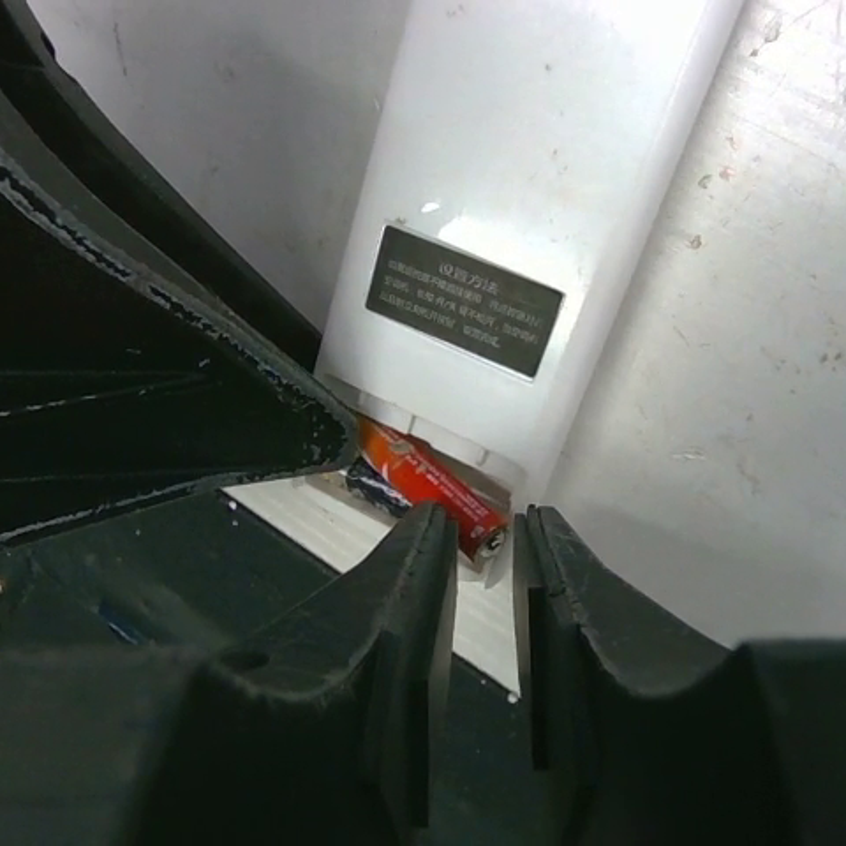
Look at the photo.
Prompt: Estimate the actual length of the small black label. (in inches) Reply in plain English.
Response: Probably 1.4 in.

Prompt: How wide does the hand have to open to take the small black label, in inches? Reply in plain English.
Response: That'd be about 0.7 in.

